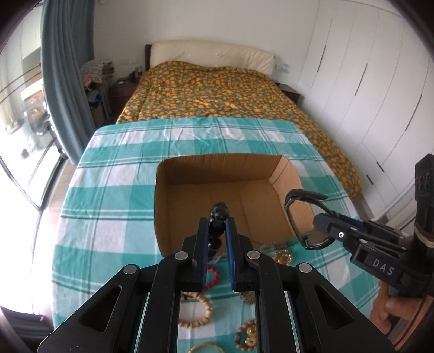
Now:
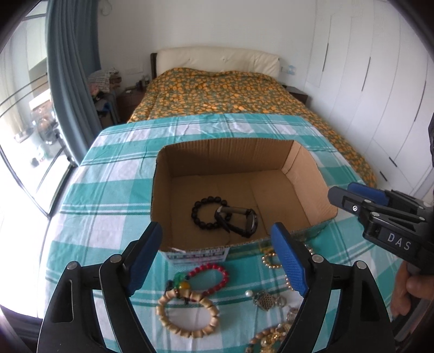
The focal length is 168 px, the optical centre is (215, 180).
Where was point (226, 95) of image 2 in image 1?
[218, 92]
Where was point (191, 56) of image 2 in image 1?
[186, 50]
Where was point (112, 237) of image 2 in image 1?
[116, 241]
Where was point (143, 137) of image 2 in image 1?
[139, 140]
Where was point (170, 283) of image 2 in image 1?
hidden
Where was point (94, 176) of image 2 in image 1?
[92, 180]
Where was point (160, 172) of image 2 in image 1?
[159, 185]
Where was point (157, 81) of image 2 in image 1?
[150, 73]
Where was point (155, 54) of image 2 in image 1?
[150, 46]
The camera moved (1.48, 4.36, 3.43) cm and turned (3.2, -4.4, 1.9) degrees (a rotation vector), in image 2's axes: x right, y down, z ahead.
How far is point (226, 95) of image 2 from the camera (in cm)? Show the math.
Same point in image 1: (218, 92)
Lens distortion: too large to triangulate
Depth by eye ≈ 155.4 cm
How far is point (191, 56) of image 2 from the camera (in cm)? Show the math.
Same point in image 1: (186, 50)
Lens distortion: too large to triangulate
Depth by eye ≈ 164.5 cm
